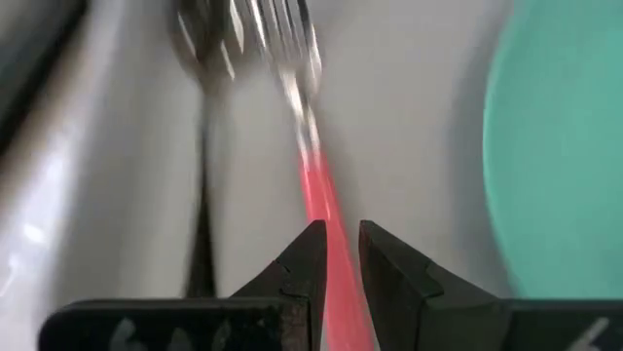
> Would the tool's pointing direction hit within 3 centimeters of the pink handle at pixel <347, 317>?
no
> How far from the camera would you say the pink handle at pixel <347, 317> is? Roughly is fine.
roughly 14 centimeters
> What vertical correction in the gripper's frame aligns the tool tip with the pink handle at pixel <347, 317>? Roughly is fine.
down: 5 centimeters
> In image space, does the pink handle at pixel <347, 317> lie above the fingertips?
no
